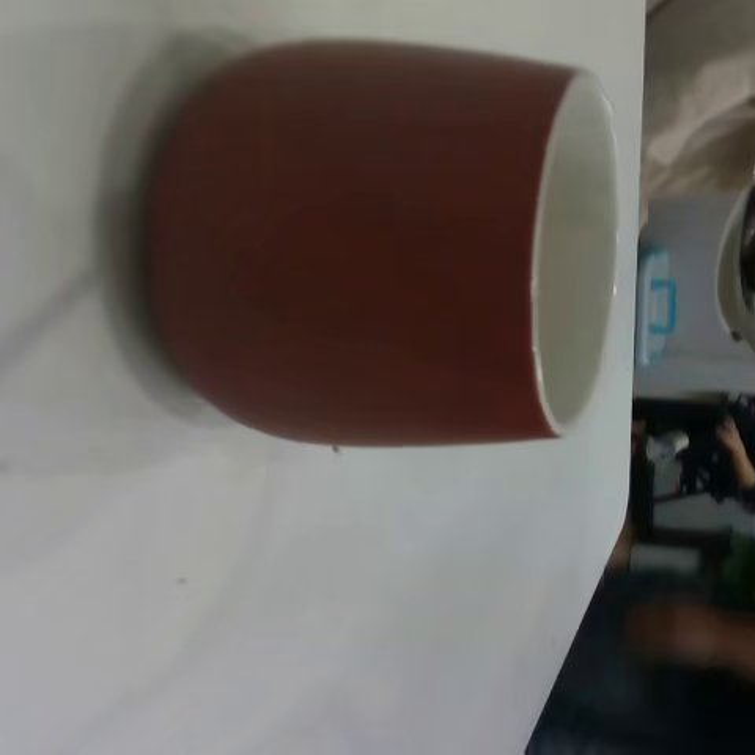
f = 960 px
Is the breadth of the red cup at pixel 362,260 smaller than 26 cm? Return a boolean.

true

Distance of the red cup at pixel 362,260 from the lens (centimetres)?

Maybe 18.0 cm.

